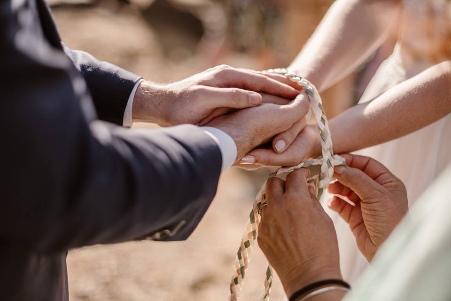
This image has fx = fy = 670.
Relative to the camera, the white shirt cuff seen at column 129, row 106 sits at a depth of 80 centimeters.
